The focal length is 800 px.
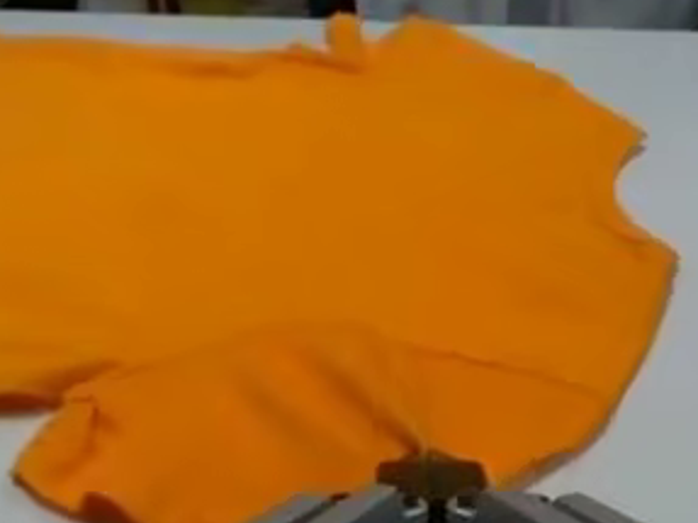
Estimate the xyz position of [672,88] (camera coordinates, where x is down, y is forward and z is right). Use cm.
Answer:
(-12.6, 57.4, 23.7)

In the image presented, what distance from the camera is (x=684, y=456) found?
26.5 centimetres

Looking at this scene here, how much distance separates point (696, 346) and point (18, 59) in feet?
1.772

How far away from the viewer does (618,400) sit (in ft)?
0.952

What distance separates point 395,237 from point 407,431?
0.473 ft

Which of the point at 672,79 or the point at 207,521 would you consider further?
the point at 672,79

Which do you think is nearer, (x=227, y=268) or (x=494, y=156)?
(x=227, y=268)

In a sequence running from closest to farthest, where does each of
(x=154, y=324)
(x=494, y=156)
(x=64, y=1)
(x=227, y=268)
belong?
(x=154, y=324), (x=227, y=268), (x=494, y=156), (x=64, y=1)

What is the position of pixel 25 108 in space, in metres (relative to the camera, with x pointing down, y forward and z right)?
(-0.104, 0.555, -0.220)

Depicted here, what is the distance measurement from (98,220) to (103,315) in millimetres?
89

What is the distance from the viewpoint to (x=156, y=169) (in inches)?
18.41

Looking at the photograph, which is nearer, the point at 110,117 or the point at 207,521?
the point at 207,521

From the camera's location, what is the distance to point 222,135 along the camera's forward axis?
50.9 centimetres

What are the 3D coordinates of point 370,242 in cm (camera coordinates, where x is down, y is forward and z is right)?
(-0.9, 39.1, 1.1)

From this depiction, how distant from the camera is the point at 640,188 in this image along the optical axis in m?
0.438

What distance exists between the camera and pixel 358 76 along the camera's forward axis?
1.934 ft

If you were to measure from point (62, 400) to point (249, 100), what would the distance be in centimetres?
30.7

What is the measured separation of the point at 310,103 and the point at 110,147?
135mm

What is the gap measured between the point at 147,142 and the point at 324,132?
110mm

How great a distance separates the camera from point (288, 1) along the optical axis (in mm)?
1845

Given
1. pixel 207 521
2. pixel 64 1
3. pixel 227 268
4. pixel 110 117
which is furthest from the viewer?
pixel 64 1

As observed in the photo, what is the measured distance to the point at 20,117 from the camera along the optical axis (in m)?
0.538

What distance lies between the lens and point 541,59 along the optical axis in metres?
0.637
